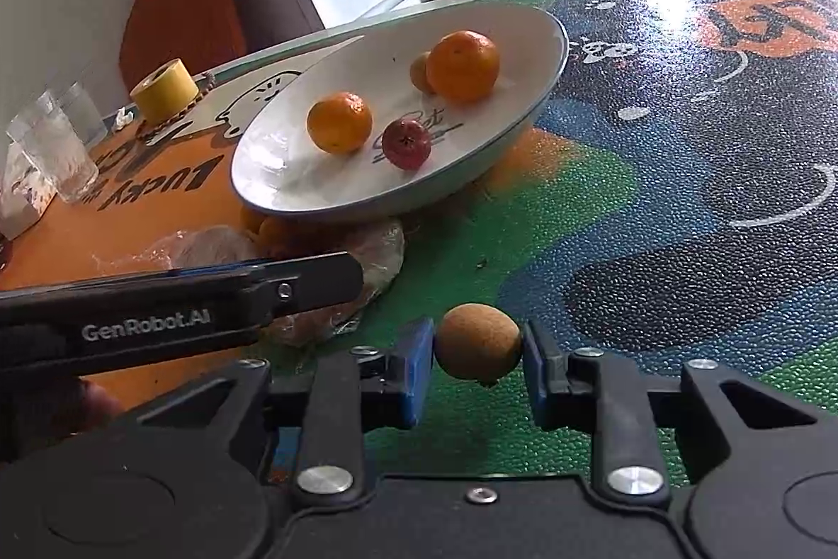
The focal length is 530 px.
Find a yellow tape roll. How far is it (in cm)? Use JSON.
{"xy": [168, 87], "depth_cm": 54.1}
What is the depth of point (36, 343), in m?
0.082
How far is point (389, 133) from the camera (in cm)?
26.8
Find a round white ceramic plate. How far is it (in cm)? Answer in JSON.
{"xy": [279, 173], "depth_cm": 29.7}
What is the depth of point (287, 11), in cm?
104.9
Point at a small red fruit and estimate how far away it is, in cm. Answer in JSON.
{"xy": [404, 142], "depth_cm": 26.5}
